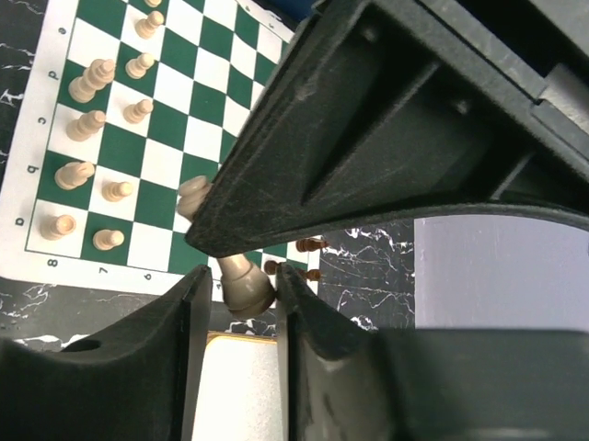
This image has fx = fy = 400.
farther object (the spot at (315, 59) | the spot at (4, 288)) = the spot at (4, 288)
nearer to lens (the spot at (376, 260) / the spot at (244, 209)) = the spot at (244, 209)
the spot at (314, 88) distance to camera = 9.8 centimeters
